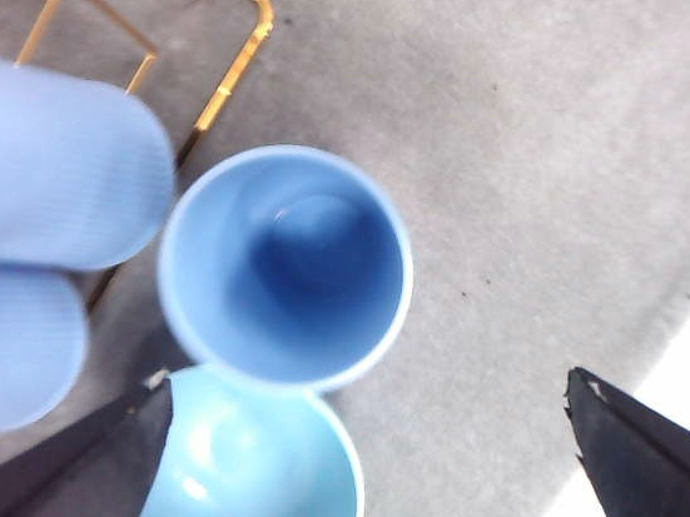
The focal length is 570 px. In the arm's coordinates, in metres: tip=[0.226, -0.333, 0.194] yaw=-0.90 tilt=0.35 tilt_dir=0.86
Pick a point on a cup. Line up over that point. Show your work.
Cup: at (284, 257)
Where the gripper would land: (396, 305)
Error right in the picture ~ -0.058 m
Error up in the picture ~ 0.025 m
Picture right, in the arm's axes = (cos(yaw), sin(yaw)) = (cos(-0.90), sin(-0.90)) = (0.622, -0.783)
Picture up, in the arm's axes = (-sin(yaw), cos(yaw)) = (0.783, 0.622)
Move = error right * picture right + error up * picture up = -0.058 * (0.622, -0.783) + 0.025 * (0.783, 0.622) = (-0.017, 0.061) m
Target = tip + move = (0.226, -0.333) + (-0.017, 0.061) = (0.209, -0.272) m
Length of the move = sqrt((-0.017)**2 + 0.061**2) = 0.063 m
Lined up before the move (within 0.02 m)? 0.063 >= 0.02, so no
